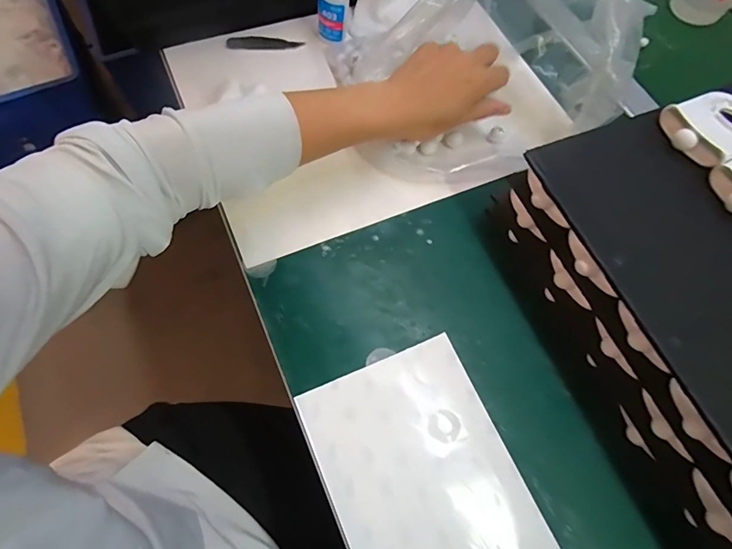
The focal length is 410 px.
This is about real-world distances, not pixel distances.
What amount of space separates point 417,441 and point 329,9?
43.9 centimetres

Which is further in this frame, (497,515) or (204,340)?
(204,340)

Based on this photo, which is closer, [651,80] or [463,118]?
[463,118]

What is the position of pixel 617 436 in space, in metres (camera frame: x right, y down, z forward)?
(0.192, 0.125, 0.342)

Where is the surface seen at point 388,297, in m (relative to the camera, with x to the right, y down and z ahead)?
(0.018, 0.020, 0.367)

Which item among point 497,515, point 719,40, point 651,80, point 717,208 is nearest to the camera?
point 497,515

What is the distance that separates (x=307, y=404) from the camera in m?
0.32

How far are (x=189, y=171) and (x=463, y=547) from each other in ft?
1.07

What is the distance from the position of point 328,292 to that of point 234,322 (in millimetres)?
1113

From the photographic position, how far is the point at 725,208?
33.4cm

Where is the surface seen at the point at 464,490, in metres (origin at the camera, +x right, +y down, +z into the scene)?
(0.070, 0.159, 0.314)

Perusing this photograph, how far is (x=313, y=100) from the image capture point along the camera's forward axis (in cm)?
33.0

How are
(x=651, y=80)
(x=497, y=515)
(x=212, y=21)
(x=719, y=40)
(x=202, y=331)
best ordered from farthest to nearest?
(x=202, y=331) → (x=719, y=40) → (x=651, y=80) → (x=212, y=21) → (x=497, y=515)

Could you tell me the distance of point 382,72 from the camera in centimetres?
40.0

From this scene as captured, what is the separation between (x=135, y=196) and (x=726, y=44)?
28.33 inches

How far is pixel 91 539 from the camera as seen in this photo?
0.670 ft

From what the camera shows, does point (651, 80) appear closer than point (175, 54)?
No

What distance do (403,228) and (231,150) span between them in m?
0.17

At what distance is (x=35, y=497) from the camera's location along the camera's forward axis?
194 mm

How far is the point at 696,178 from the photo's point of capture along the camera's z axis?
13.90 inches

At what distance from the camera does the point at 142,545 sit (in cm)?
23.6

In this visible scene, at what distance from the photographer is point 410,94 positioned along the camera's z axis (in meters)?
0.36

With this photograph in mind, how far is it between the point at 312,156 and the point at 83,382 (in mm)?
1274
